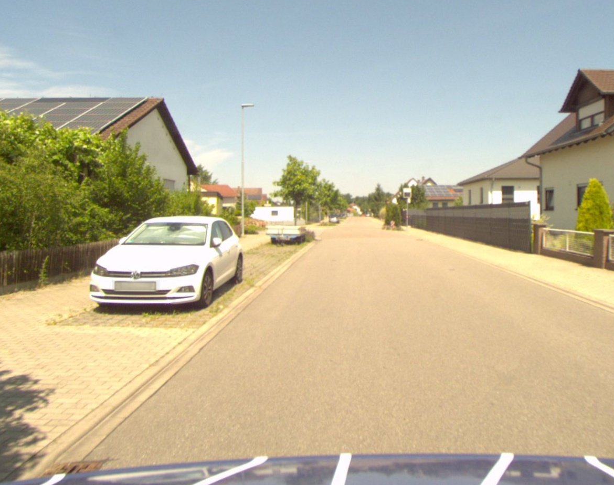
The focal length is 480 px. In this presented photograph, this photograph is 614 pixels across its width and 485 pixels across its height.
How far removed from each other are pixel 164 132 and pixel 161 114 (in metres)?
1.01

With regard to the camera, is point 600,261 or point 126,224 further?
point 126,224

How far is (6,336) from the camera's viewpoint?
22.4ft

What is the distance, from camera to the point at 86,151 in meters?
15.0

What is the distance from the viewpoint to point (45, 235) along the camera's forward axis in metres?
12.0

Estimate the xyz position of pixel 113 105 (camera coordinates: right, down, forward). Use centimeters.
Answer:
(-843, -612, 2168)

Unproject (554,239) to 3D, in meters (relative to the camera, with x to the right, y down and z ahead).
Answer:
(9.11, -0.13, 16.68)

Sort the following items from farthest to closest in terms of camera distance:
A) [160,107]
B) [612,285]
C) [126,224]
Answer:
[160,107], [126,224], [612,285]

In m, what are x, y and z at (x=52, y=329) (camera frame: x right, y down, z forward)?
(-3.51, 1.19, 7.10)

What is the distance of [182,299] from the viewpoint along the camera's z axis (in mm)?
7429

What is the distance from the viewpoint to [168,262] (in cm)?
761

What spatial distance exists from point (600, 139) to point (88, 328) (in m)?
18.5

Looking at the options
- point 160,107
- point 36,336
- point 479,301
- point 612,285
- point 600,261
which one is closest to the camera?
point 36,336

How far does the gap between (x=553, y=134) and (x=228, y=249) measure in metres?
18.2

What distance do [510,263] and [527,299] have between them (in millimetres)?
5259

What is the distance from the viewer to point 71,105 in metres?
21.9

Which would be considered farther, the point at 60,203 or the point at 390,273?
the point at 390,273

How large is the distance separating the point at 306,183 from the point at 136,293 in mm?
19114

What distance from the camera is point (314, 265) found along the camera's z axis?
1478 cm

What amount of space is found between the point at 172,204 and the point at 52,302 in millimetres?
11301

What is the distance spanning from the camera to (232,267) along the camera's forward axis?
962 cm

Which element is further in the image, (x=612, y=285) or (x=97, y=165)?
(x=97, y=165)

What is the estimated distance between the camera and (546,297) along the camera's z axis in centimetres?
840
